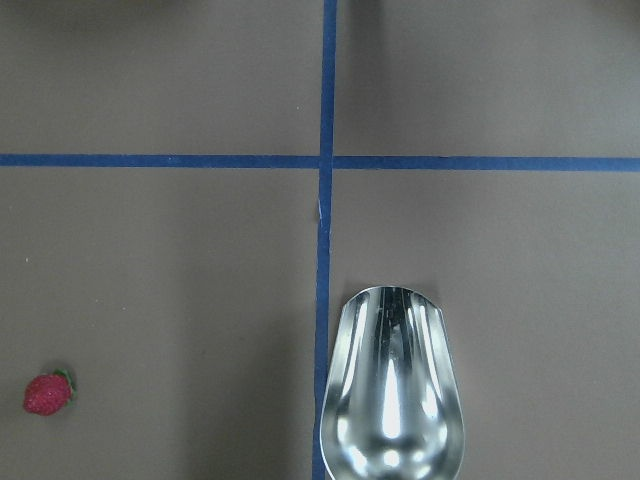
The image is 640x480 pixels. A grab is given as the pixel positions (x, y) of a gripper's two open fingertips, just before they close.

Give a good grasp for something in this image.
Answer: [[36, 370], [76, 405]]

